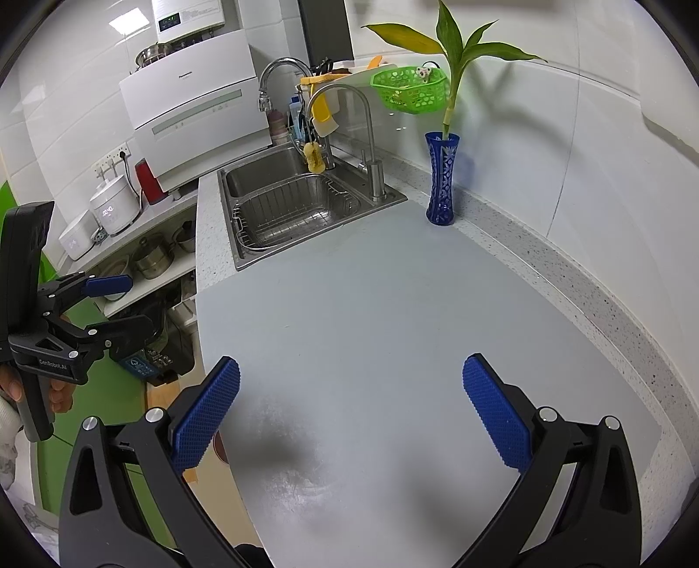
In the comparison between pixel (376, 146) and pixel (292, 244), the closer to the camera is pixel (292, 244).
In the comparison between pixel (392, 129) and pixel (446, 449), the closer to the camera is pixel (446, 449).
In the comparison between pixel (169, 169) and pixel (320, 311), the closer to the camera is pixel (320, 311).
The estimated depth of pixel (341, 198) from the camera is 67.1 centimetres.
